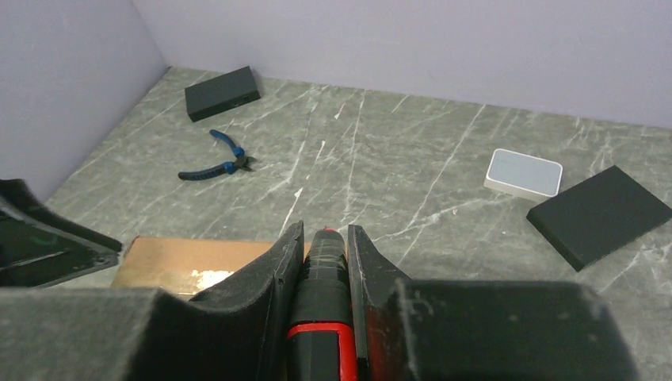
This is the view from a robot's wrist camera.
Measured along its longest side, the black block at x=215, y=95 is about 6.3 inches.
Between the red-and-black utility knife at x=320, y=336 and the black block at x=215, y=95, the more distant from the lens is the black block.
